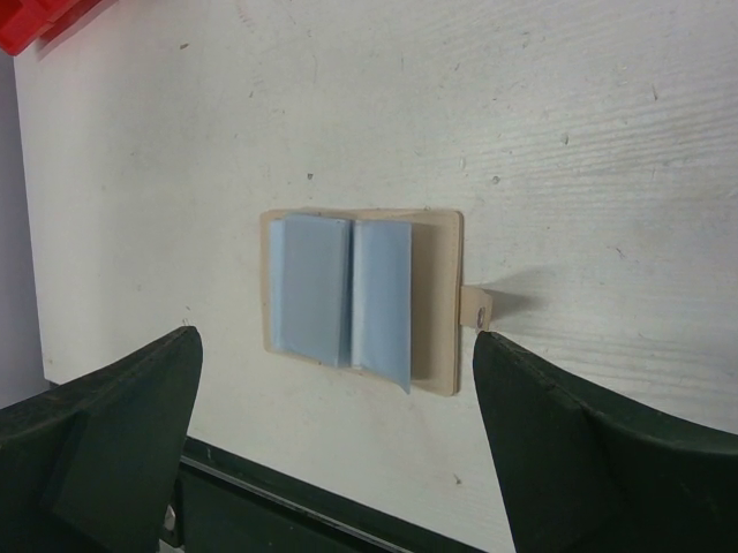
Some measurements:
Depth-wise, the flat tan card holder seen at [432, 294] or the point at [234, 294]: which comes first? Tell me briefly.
The flat tan card holder seen at [432, 294], I think.
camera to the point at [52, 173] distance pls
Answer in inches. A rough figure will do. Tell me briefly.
Depth: 24 inches.
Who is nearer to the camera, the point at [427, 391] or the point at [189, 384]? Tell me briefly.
I'd say the point at [189, 384].
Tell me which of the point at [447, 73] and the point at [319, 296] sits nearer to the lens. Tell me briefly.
It looks like the point at [447, 73] is nearer.
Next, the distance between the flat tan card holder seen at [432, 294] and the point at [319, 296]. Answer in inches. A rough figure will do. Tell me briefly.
About 3 inches.
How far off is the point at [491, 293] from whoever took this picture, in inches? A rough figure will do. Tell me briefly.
It's roughly 11 inches from the lens.
